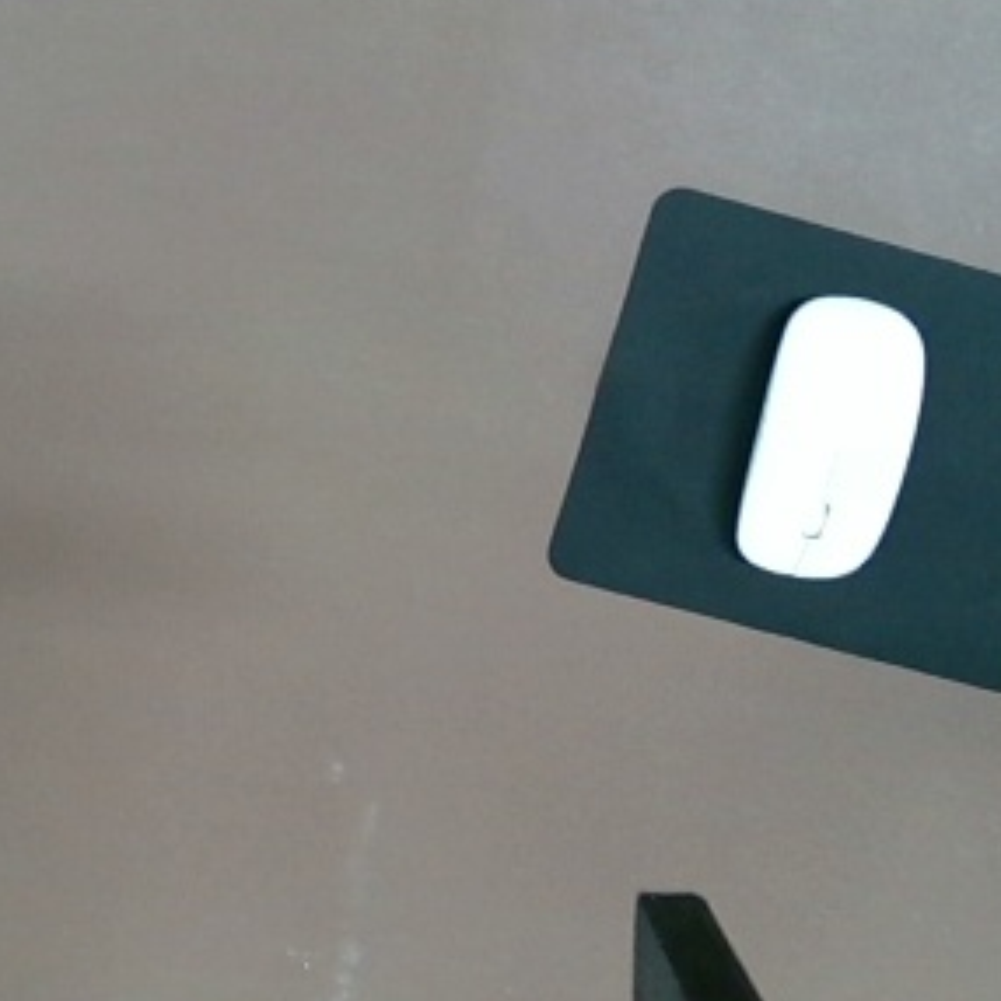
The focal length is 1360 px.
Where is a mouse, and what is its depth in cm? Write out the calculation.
Location: (831, 435)
Endpoints: (799, 579), (868, 304)
Apparent size = sqrt((868 - 799)^2 + (579 - 304)^2) = 284 px
Real size: about 11.1 cm
Distance from the camera = focal length * real size / apparent size = 1360 * 11.1 / 284 = 53.2 cm
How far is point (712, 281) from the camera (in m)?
0.530
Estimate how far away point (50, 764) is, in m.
0.575
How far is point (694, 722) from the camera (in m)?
0.565
